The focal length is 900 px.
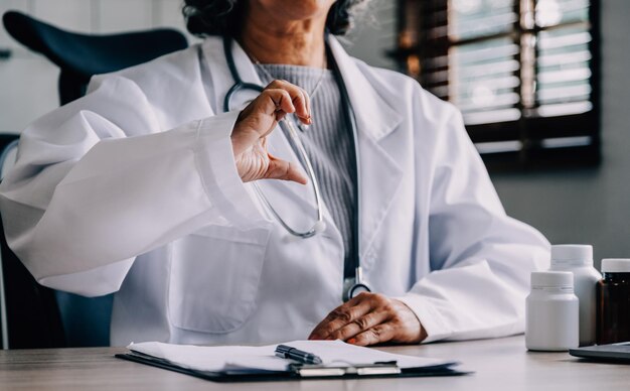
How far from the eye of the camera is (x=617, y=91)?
238 centimetres

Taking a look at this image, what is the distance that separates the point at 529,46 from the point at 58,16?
1.46m

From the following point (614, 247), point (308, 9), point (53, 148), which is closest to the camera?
point (53, 148)

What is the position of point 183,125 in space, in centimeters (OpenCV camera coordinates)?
(-15, -8, 104)

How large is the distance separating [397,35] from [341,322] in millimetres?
2085

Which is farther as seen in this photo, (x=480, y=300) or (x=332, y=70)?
(x=332, y=70)

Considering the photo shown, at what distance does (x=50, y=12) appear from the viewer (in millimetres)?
2812

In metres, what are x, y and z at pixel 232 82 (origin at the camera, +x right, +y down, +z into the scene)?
(-0.14, -0.19, 1.49)

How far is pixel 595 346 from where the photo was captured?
959mm

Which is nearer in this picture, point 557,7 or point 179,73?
point 179,73

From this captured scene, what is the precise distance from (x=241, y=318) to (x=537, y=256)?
0.47 m

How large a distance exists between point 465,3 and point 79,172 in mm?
2008

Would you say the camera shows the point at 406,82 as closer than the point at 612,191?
Yes

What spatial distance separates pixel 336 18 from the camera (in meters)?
1.72

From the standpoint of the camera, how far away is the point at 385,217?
1487 millimetres

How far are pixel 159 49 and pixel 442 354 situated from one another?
3.18 ft

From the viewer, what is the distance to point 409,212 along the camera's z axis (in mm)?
1520

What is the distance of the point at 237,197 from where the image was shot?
1.02m

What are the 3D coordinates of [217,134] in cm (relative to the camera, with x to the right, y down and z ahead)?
(-11, -7, 99)

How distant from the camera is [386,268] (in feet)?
4.80

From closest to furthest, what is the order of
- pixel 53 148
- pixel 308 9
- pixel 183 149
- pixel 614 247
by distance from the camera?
pixel 183 149
pixel 53 148
pixel 308 9
pixel 614 247

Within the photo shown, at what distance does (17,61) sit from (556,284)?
7.03 feet

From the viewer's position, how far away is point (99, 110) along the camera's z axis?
4.44ft
